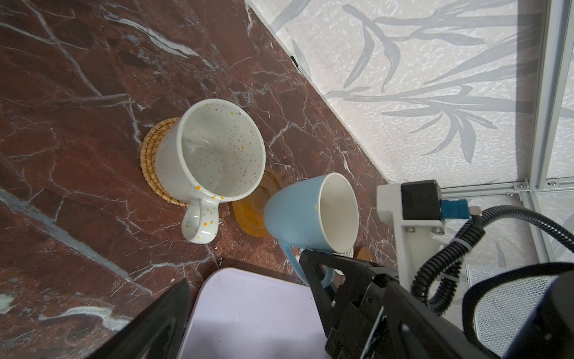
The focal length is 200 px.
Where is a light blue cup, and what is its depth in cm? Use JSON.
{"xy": [311, 212], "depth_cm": 20.3}
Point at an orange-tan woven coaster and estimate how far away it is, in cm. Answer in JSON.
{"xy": [146, 146], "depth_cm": 22.7}
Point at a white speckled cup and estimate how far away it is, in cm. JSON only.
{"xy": [210, 155], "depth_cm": 26.6}
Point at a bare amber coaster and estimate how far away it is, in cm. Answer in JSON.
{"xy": [246, 210], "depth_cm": 30.3}
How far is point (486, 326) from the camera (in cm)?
59.8
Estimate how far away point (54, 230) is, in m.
0.17
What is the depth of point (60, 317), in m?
0.17
